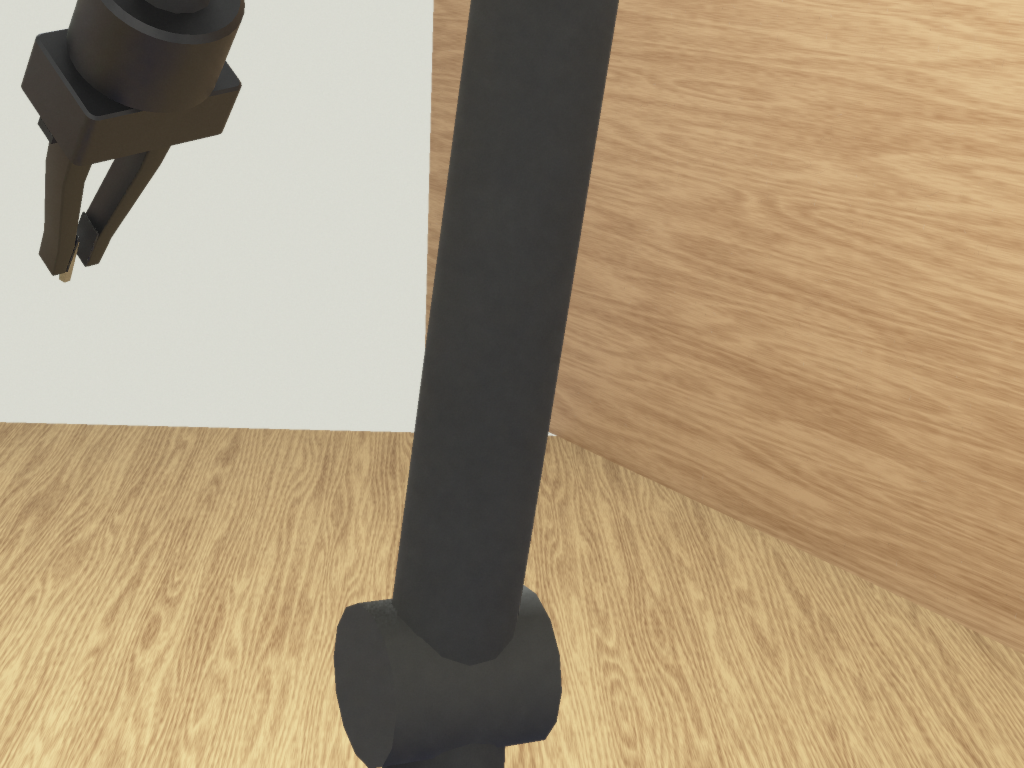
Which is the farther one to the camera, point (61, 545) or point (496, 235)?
point (61, 545)

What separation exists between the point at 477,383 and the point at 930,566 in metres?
3.55

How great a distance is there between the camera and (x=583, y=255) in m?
5.08

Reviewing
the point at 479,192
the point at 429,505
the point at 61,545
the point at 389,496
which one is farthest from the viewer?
the point at 389,496

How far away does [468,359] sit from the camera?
58.8cm

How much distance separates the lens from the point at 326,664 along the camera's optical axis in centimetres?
363.5

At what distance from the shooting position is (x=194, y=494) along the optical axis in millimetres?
4640

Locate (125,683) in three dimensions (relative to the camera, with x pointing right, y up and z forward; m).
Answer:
(-0.673, -0.521, 3.515)

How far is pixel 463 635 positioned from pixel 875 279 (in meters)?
3.56

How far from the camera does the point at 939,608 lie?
400.7cm

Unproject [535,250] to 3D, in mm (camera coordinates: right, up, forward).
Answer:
(7, 38, 572)

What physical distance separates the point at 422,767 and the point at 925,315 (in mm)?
3440

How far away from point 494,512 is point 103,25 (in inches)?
16.08

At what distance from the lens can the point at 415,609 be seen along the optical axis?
2.063ft

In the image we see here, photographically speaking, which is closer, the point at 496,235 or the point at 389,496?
the point at 496,235

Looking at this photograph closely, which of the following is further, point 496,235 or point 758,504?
point 758,504

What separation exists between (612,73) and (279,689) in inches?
78.33

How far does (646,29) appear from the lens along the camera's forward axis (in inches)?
186.75

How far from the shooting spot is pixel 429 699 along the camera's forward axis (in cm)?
62.7

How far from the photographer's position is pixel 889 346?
4.07m

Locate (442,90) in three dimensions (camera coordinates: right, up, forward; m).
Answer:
(-0.195, 0.823, 5.664)

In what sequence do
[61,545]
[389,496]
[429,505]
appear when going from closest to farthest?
[429,505], [61,545], [389,496]

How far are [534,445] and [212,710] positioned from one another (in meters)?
2.90
